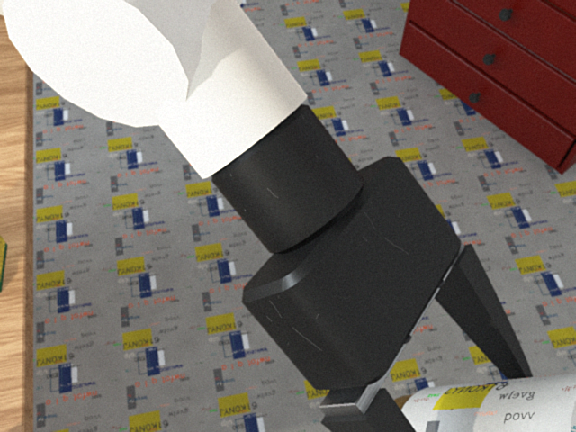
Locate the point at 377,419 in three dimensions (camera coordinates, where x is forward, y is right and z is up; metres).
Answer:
(0.239, 0.033, -0.076)

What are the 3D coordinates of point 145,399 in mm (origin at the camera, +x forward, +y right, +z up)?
(1317, -292, -375)

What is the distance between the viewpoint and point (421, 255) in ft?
0.87

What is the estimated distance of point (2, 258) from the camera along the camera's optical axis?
707 mm

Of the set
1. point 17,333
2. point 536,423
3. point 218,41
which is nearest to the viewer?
point 218,41

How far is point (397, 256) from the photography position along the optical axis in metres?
0.26

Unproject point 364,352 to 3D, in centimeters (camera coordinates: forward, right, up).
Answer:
(23.4, 2.8, -5.0)

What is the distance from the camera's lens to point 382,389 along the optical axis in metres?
0.25

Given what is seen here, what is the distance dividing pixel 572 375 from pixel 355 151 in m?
1.42

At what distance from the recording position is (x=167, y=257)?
1.49 meters

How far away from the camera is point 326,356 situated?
0.24 meters

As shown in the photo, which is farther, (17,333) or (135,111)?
(17,333)

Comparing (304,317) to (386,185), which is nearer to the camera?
(304,317)

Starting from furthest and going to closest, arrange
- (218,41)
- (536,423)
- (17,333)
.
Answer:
(17,333), (536,423), (218,41)

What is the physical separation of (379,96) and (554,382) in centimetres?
155.6

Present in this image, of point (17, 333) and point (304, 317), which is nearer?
point (304, 317)

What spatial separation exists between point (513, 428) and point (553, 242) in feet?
4.51

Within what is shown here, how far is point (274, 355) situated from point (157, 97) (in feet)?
3.89

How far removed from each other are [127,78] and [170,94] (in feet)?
0.05

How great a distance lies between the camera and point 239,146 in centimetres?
23.3

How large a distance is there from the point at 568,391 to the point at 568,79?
1344mm

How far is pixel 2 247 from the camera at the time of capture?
2.331ft

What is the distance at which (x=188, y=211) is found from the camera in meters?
1.56
